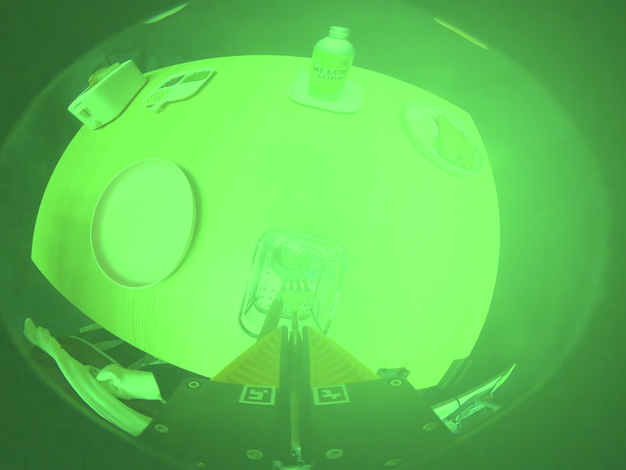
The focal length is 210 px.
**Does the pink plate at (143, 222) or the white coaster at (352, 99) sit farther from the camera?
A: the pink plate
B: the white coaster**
B

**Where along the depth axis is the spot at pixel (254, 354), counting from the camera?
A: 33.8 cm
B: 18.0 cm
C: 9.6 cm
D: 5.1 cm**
C

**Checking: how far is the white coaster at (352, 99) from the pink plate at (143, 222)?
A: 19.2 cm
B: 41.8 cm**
B

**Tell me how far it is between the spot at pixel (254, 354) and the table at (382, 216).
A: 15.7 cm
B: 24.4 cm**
B

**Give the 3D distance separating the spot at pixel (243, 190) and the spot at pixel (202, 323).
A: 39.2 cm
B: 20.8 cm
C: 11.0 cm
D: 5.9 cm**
B

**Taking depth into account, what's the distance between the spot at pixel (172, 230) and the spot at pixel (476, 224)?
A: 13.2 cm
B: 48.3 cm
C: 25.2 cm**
B

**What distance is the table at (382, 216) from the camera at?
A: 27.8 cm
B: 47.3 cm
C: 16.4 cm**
A

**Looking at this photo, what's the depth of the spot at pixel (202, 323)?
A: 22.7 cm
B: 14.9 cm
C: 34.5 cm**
A

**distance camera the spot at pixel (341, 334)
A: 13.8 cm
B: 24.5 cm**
B

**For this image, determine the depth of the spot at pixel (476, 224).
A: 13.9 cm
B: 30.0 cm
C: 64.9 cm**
B

